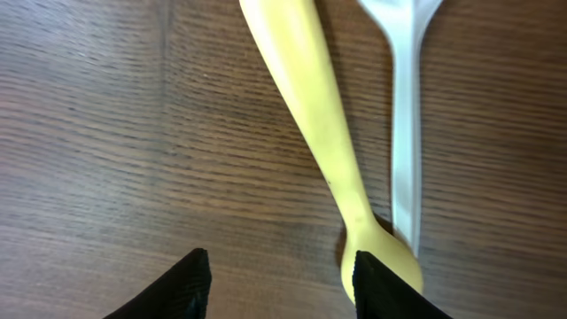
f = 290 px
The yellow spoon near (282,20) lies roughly 3.1 inches from the fingertips.
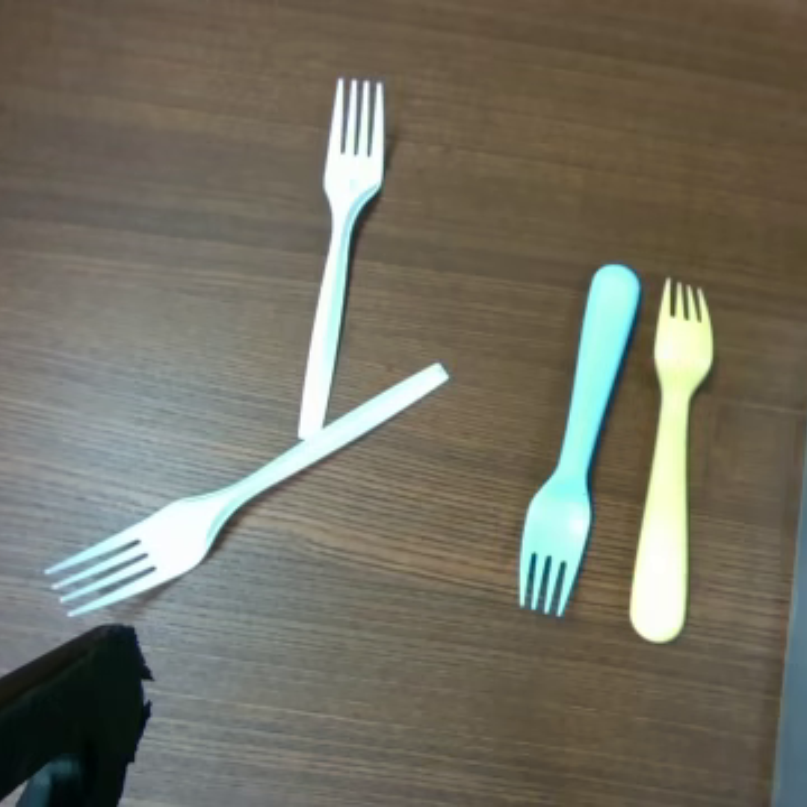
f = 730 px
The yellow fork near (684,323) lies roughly 10.0 inches from the fingertips.
